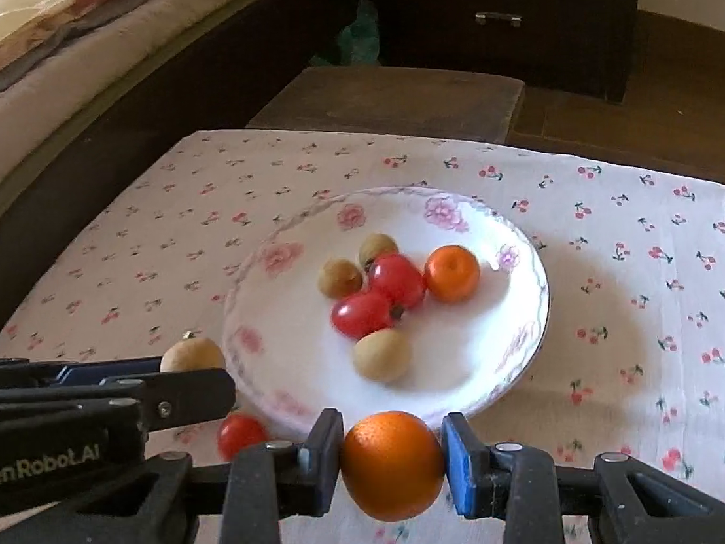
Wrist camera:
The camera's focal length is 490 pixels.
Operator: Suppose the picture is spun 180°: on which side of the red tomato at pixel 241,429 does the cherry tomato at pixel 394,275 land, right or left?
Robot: Left.
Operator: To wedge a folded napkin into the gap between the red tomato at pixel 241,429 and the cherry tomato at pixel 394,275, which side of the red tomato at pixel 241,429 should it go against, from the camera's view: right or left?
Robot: Right.
